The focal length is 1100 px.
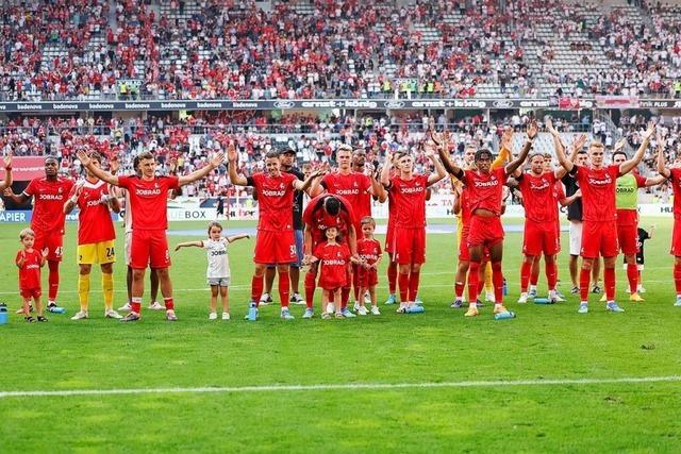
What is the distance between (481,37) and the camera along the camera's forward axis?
6544 centimetres

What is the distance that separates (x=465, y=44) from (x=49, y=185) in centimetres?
5213

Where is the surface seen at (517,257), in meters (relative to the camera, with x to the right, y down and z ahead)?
(4.08, 0.71, 25.36)

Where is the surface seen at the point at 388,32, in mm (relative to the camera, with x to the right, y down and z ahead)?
(2862, -11509, 65062)

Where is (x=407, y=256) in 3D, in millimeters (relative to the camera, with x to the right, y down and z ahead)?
(866, 388, 14336)

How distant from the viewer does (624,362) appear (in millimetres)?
10359

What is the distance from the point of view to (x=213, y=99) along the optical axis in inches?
2308

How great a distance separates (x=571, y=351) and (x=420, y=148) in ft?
149

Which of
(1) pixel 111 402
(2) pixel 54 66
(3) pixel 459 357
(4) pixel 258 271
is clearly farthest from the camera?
(2) pixel 54 66

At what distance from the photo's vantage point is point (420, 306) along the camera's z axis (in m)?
14.7

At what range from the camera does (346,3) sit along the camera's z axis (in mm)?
66688

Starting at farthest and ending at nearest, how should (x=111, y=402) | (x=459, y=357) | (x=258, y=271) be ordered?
(x=258, y=271) → (x=459, y=357) → (x=111, y=402)

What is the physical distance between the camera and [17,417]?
8.16m

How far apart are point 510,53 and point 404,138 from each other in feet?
33.3

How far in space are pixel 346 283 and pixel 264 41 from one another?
50725 mm

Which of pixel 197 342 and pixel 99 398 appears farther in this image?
pixel 197 342

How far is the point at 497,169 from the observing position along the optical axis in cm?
1388

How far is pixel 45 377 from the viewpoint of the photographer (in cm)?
970

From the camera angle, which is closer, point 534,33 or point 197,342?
point 197,342

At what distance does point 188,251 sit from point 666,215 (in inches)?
1009

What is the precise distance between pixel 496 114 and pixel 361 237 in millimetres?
48351

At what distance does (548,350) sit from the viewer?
1106 cm

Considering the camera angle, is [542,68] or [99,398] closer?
[99,398]
